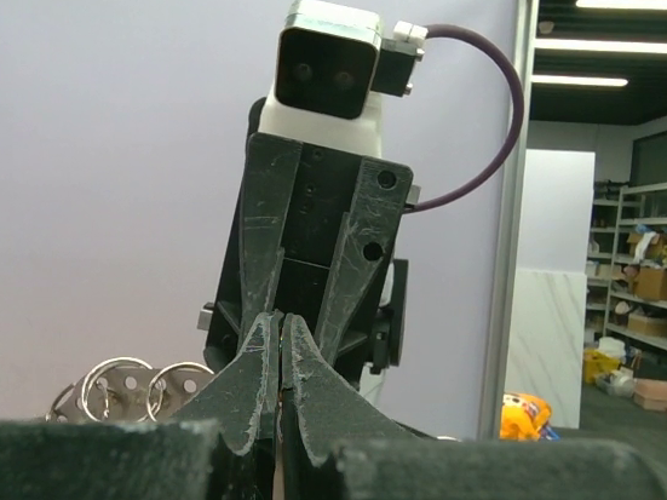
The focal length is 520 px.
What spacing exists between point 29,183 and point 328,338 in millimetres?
872

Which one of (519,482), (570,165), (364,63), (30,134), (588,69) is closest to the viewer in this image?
(519,482)

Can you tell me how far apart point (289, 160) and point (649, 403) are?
5.138 m

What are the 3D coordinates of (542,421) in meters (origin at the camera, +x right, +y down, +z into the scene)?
(1.262, 1.045, 3.268)

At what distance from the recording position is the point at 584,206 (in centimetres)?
389.0

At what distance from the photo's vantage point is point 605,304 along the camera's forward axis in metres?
6.220

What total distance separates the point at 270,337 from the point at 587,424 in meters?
4.504

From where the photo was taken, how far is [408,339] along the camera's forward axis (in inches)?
35.07

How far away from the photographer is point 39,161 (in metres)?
0.870

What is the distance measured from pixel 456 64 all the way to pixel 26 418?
966mm

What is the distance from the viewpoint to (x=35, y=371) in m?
0.885

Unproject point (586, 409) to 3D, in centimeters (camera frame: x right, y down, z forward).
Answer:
(202.1, 128.7, 435.7)

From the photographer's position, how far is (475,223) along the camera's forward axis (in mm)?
887

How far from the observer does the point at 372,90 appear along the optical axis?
240mm

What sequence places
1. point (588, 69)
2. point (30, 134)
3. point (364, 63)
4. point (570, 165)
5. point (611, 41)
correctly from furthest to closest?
point (588, 69) > point (611, 41) > point (570, 165) > point (30, 134) > point (364, 63)

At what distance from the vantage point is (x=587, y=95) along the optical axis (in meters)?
5.818

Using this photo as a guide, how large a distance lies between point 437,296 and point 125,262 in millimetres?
537

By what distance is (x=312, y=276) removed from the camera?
230 millimetres

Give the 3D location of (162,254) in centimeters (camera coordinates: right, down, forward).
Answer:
(-29.6, 0.8, 88.3)

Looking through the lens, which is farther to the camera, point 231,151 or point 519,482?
point 231,151

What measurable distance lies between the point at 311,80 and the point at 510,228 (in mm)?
714

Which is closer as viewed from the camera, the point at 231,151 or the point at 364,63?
the point at 364,63

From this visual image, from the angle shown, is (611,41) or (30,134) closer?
(30,134)
